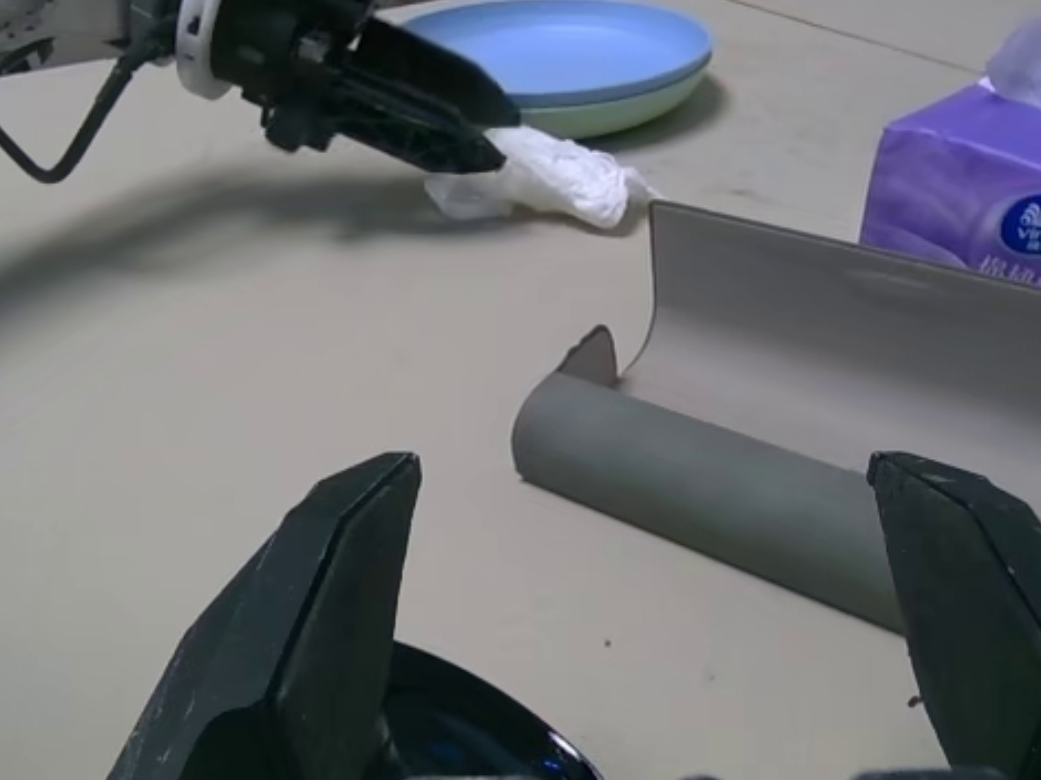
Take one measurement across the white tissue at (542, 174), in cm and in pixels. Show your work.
Real size ≈ 3.1 cm
Edges: (541, 211), (545, 136)
Apparent size = √((545 - 541)² + (211 - 136)²) = 75 px
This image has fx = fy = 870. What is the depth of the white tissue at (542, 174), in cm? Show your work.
Distance from the camera = focal length · real size / apparent size = 870 · 3.1 / 75 = 36.0 cm
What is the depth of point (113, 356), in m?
0.305
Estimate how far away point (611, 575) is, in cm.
22.0
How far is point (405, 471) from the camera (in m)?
0.117
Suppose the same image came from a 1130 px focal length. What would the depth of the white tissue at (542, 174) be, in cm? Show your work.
Distance from the camera = focal length · real size / apparent size = 1130 · 3.1 / 75 = 46.7 cm
